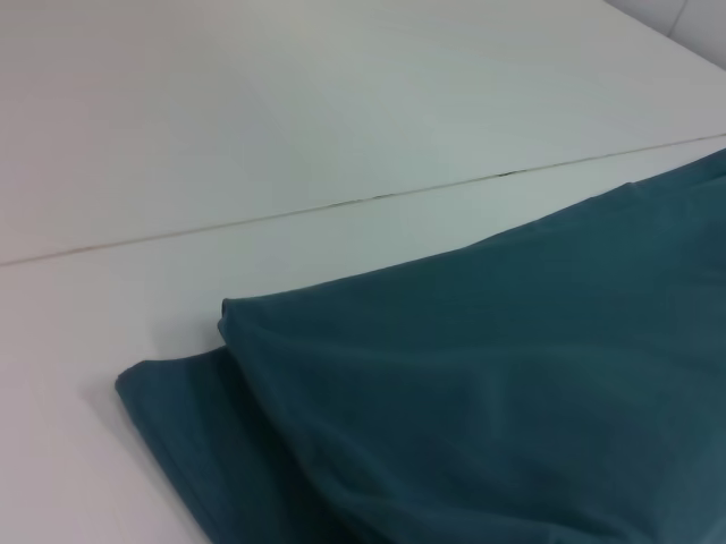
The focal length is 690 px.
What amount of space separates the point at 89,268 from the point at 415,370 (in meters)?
0.153

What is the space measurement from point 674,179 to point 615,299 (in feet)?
0.601

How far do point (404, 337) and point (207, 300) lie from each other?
0.093 m

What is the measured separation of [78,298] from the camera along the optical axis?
0.975 ft

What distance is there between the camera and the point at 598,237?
436 mm

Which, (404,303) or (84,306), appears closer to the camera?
(84,306)

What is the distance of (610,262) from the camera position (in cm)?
41.8

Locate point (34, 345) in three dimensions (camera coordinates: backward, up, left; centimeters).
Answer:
(-27.4, -2.7, 12.6)

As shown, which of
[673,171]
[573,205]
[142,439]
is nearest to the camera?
[142,439]

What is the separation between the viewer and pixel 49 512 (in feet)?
0.739

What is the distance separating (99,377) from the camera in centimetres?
26.9

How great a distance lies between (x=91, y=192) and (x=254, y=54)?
22.2 centimetres

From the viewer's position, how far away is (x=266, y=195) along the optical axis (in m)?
0.389

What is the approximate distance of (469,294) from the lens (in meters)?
0.361

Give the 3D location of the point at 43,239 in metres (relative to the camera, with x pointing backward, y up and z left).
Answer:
(-0.320, 0.017, 0.143)

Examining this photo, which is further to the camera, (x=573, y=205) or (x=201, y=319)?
(x=573, y=205)

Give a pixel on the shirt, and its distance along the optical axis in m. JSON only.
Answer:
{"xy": [512, 373], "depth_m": 0.322}

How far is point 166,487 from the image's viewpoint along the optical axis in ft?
0.787
